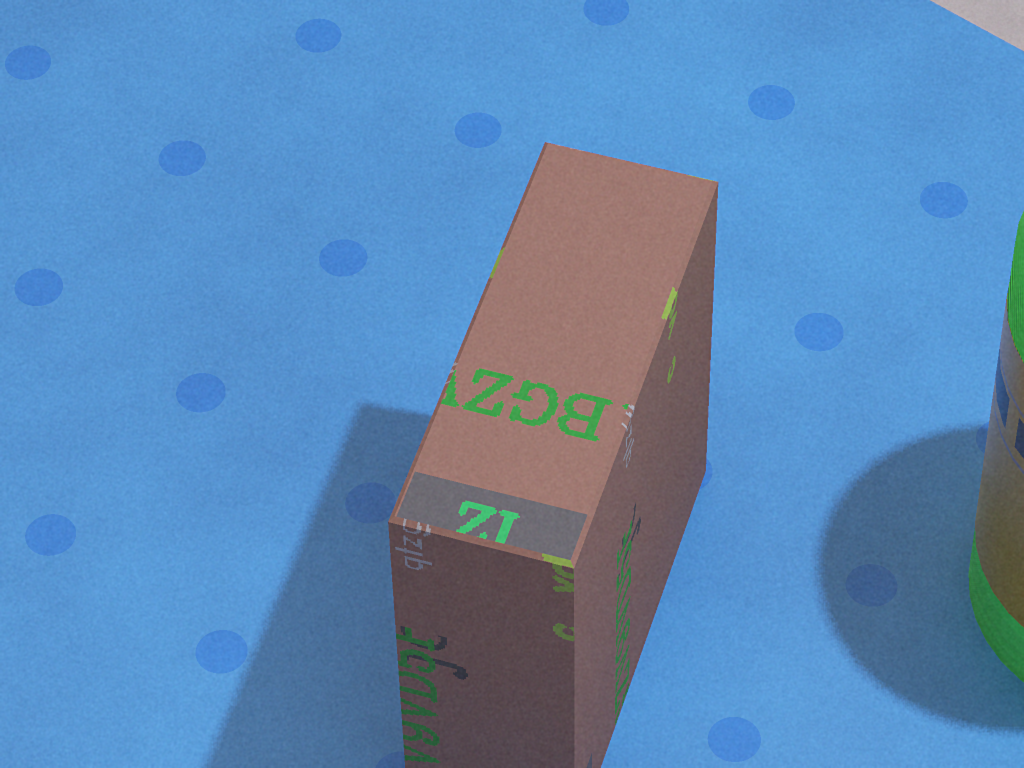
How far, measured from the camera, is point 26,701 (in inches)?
25.87

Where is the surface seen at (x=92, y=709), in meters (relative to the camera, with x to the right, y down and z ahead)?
(-0.072, 0.056, 0.656)

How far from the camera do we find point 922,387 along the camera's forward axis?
69.6 cm

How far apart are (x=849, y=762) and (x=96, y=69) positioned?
212mm

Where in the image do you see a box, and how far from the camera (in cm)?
[557,470], 58.5 cm

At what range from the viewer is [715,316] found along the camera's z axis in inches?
27.82

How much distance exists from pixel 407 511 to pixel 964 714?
0.124 metres

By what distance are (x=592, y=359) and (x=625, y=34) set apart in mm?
166

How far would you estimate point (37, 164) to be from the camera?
732 millimetres

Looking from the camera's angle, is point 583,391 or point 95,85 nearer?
point 583,391

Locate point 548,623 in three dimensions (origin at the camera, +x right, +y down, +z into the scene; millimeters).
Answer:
(6, 37, 589)

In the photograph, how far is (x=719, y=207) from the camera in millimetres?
723

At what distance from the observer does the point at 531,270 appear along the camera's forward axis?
60.9 cm

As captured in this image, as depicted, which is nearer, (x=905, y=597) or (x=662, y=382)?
(x=662, y=382)

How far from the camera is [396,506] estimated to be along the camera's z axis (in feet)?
1.908

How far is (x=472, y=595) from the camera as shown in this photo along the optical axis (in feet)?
1.932

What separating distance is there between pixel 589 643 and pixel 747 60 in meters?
0.179
